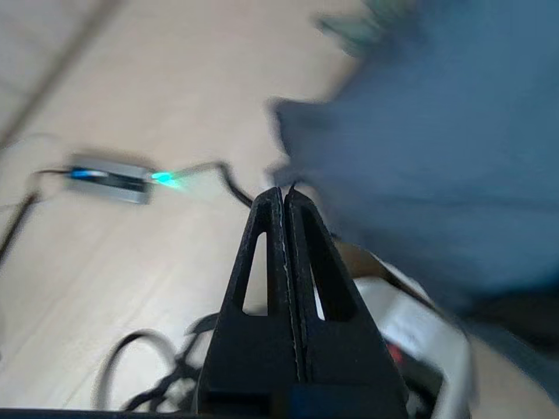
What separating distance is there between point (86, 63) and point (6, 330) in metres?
0.877

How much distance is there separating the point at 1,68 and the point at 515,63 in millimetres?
1143

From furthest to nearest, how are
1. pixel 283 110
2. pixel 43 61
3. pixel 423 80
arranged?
pixel 43 61
pixel 283 110
pixel 423 80

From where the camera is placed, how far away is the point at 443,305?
640mm

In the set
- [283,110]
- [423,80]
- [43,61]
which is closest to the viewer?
[423,80]

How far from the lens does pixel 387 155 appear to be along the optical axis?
0.513 m

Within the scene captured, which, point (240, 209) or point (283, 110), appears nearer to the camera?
point (283, 110)

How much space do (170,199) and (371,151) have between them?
29.88 inches

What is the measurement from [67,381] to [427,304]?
1058 millimetres

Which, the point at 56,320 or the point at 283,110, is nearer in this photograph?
the point at 283,110

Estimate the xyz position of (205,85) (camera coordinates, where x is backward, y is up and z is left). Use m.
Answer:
(-1.139, 0.377, 0.227)

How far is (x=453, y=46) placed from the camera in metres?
0.497

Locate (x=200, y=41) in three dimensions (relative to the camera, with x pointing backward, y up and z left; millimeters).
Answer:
(-1142, 515, 246)

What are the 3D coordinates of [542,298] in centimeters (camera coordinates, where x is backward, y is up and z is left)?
(-50.6, -11.4, -33.7)

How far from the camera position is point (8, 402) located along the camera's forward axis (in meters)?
1.066

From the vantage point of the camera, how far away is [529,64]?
1.665 ft

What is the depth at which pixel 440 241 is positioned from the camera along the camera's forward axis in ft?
1.780

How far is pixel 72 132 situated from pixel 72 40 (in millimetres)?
275

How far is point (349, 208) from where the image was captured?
1.923 ft

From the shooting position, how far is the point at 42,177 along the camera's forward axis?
3.675ft

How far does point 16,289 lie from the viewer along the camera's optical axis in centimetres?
110.6

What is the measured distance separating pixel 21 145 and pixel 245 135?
0.710 meters

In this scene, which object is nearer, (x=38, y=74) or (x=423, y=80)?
(x=423, y=80)
